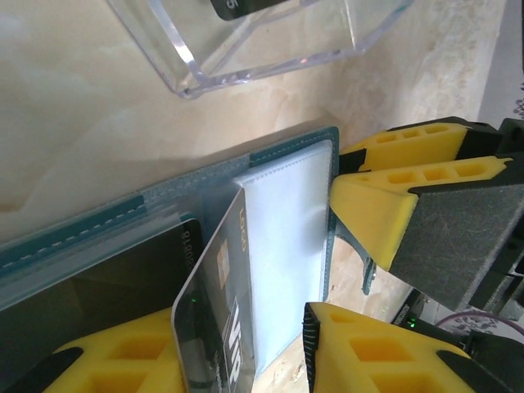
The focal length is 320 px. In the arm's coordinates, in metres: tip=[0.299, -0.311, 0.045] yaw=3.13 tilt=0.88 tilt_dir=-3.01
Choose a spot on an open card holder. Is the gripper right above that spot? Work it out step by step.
Open card holder: pixel (291, 147)
Where the gripper would land: (234, 302)
Gap right in the picture ≈ 0.050 m
Gap up in the picture ≈ 0.040 m
Picture right, in the arm's axes = (cos(yaw), sin(yaw)) = (cos(3.13), sin(3.13)) = (-1.000, 0.012)
Picture up, in the arm's axes = (-sin(yaw), cos(yaw)) = (-0.012, -1.000)
Move = gap right * picture right + gap up * picture up = 0.050 * (-1.000, 0.012) + 0.040 * (-0.012, -1.000) = (-0.050, -0.039) m
New position = tip + move = (0.299, -0.311) + (-0.050, -0.039) = (0.249, -0.350) m
Length of the move = sqrt((-0.050)^2 + (-0.039)^2) = 0.063 m
Lined up (within 0.02 m)? 0.063 >= 0.02, so no
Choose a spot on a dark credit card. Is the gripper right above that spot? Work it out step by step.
Dark credit card: pixel (215, 327)
Where the gripper would land: (234, 302)
Gap right in the picture ≈ -0.014 m
Gap up in the picture ≈ 0.004 m
Picture right, in the arm's axes = (cos(yaw), sin(yaw)) = (cos(3.13), sin(3.13)) = (-1.000, 0.012)
Picture up, in the arm's axes = (-sin(yaw), cos(yaw)) = (-0.012, -1.000)
Move = gap right * picture right + gap up * picture up = -0.014 * (-1.000, 0.012) + 0.004 * (-0.012, -1.000) = (0.014, -0.004) m
New position = tip + move = (0.299, -0.311) + (0.014, -0.004) = (0.313, -0.315) m
Length of the move = sqrt(0.014^2 + (-0.004)^2) = 0.015 m
Lined up (within 0.02 m)? 0.015 < 0.02, so yes
